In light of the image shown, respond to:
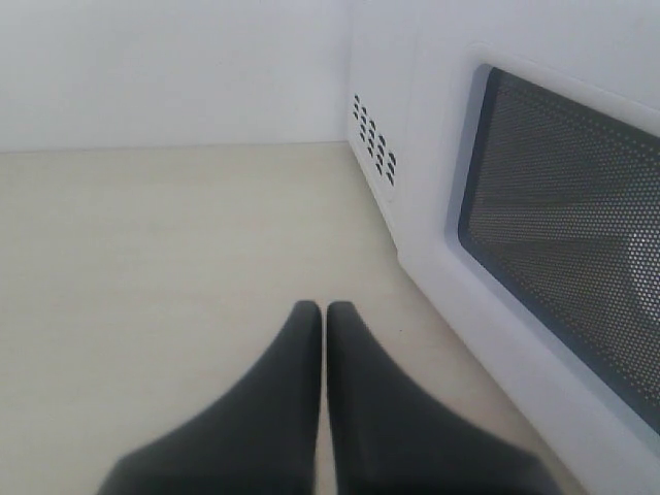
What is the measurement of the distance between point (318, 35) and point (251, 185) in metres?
0.201

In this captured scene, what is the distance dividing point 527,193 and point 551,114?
0.048 meters

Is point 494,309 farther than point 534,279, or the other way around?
point 494,309

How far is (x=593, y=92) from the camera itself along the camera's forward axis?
220mm

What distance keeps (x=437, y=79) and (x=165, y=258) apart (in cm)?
28.5

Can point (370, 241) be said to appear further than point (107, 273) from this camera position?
Yes

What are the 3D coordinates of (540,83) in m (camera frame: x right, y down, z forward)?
(0.104, -0.069, 0.250)

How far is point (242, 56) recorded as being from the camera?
0.617m

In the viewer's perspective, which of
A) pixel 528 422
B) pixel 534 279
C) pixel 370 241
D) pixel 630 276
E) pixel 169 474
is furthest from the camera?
pixel 370 241

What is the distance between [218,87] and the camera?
0.633 metres

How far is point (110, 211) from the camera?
0.534 m

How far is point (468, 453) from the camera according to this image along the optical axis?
0.055 metres

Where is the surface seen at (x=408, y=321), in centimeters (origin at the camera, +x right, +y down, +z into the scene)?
(6.4, 7.7, 40.6)

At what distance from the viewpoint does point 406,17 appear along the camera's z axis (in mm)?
415

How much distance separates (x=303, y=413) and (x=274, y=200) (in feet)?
1.656

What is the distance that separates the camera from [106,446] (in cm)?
30.6

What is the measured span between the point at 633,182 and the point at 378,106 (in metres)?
0.317

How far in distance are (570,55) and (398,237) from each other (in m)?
0.256

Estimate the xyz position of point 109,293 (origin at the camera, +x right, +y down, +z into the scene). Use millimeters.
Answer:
(-181, 57, 424)

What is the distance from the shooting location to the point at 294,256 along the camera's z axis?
47.7 cm

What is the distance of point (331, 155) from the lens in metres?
0.678

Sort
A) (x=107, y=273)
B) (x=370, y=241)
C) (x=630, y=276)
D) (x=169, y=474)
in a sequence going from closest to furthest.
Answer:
1. (x=169, y=474)
2. (x=630, y=276)
3. (x=107, y=273)
4. (x=370, y=241)

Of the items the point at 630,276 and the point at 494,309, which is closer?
the point at 630,276
